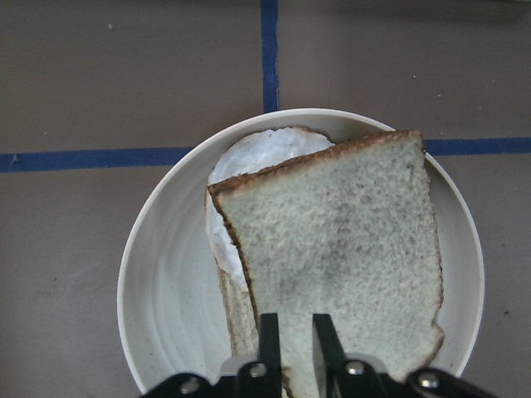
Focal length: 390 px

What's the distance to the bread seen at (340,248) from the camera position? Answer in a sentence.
The bread seen at (340,248) is at a depth of 18.4 centimetres.
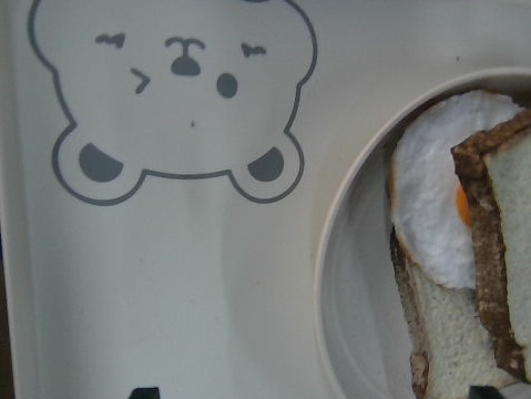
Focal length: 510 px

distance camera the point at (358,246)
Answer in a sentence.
From the viewpoint of this photo, the point at (358,246) is 24.6 centimetres away.
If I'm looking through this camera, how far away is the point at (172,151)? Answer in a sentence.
The picture puts the point at (172,151) at a depth of 21.7 centimetres.
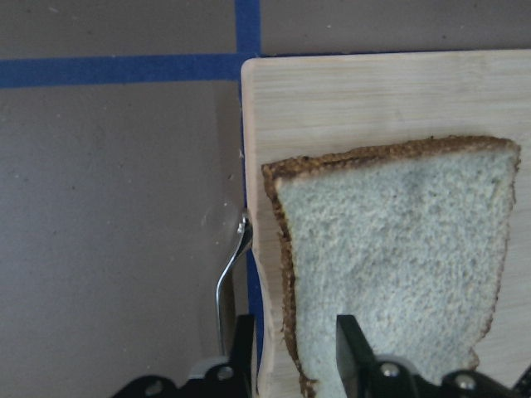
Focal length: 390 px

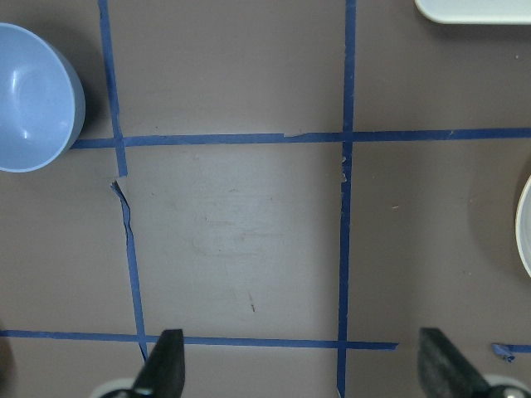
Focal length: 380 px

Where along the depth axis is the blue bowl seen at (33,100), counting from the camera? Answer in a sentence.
The distance between the lens and the blue bowl seen at (33,100) is 39.9 centimetres.
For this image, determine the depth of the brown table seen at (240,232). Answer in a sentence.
The distance between the lens and the brown table seen at (240,232) is 42.3 centimetres.
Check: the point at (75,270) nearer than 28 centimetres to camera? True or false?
False.
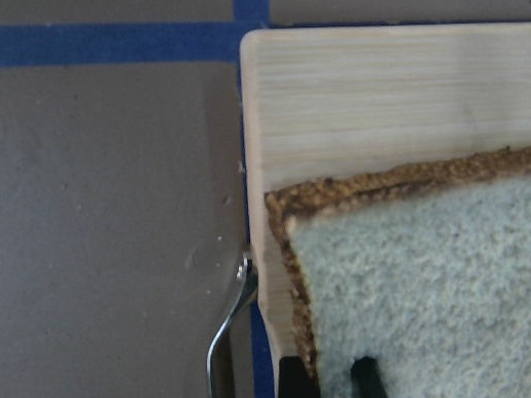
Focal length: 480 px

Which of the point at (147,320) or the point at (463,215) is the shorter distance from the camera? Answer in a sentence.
In the comparison between the point at (147,320) and the point at (463,215), the closer to the camera is the point at (463,215).
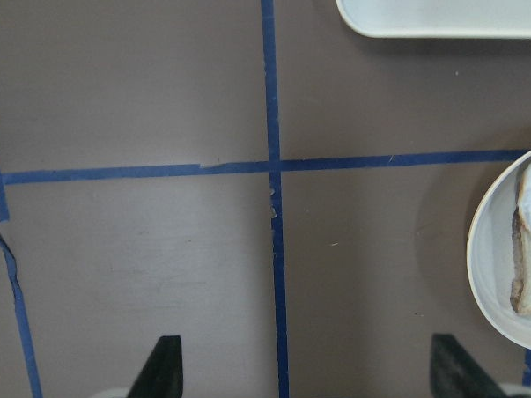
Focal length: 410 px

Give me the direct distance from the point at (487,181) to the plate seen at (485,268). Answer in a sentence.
The point at (487,181) and the plate seen at (485,268) sit about 7.8 centimetres from each other.
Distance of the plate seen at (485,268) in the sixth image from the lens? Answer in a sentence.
The camera is separated from the plate seen at (485,268) in the sixth image by 36.4 centimetres.
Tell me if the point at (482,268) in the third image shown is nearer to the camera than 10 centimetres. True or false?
False.
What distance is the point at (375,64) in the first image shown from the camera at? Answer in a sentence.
The point at (375,64) in the first image shown lies at roughly 22.9 centimetres from the camera.
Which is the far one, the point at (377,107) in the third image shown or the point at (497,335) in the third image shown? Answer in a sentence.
Between the point at (377,107) in the third image shown and the point at (497,335) in the third image shown, the greater distance from the camera belongs to the point at (497,335) in the third image shown.
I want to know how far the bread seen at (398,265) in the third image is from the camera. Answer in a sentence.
From the lens, the bread seen at (398,265) in the third image is about 16.8 centimetres away.
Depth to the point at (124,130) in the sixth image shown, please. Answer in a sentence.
The point at (124,130) in the sixth image shown has a depth from the camera of 34.6 centimetres.
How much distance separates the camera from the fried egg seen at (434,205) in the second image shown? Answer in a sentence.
The camera sees the fried egg seen at (434,205) in the second image shown at a depth of 22.3 centimetres.
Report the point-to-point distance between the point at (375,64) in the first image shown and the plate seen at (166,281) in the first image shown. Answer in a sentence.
The segment joining the point at (375,64) in the first image shown and the plate seen at (166,281) in the first image shown has a length of 17.4 centimetres.
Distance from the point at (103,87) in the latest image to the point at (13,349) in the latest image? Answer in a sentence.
The distance of the point at (13,349) in the latest image from the point at (103,87) in the latest image is about 26.2 centimetres.
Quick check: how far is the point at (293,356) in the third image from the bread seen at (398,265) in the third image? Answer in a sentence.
The Euclidean distance from the point at (293,356) in the third image to the bread seen at (398,265) in the third image measures 6.1 centimetres.
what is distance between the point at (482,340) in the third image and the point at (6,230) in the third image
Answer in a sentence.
The distance separating the point at (482,340) in the third image and the point at (6,230) in the third image is roughly 24.1 centimetres.
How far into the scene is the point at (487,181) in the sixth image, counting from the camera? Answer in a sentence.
The point at (487,181) in the sixth image has a depth from the camera of 35.7 centimetres.
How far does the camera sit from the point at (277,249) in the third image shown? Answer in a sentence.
The picture puts the point at (277,249) in the third image shown at a depth of 17.0 centimetres.
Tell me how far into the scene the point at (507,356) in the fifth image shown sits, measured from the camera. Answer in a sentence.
The picture puts the point at (507,356) in the fifth image shown at a depth of 14.8 centimetres.
